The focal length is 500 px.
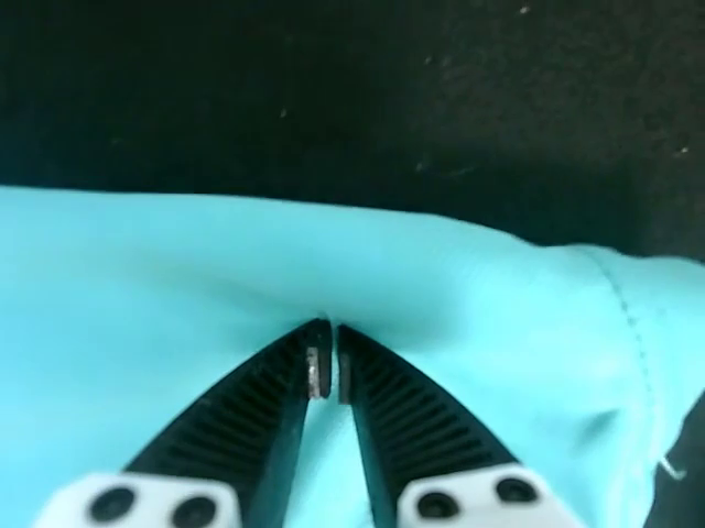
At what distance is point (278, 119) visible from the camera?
0.382 feet

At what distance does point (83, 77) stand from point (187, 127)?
0.083 ft

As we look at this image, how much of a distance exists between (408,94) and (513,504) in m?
0.087

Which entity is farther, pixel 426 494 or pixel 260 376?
pixel 260 376

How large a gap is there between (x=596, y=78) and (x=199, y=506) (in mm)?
119

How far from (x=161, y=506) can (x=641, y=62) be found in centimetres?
13.2

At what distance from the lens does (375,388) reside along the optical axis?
106mm

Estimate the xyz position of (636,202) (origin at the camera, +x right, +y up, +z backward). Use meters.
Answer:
(0.066, 0.015, -0.123)

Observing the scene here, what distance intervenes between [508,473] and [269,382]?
2.04 inches

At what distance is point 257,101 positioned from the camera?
0.116 m

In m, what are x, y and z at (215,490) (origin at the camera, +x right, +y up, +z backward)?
(-0.023, -0.034, -0.076)

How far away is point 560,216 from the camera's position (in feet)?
0.403

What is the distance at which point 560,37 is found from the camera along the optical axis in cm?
11.4

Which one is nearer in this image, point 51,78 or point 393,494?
point 393,494

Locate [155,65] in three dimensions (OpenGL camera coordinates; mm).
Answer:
(-48, 45, -113)

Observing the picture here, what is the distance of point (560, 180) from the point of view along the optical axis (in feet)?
0.398

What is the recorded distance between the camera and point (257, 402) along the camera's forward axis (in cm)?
10.1

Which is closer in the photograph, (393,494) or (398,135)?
(393,494)

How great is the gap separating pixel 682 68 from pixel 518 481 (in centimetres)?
10.2

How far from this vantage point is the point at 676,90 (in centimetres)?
11.8

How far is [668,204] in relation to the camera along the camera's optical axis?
12.3cm
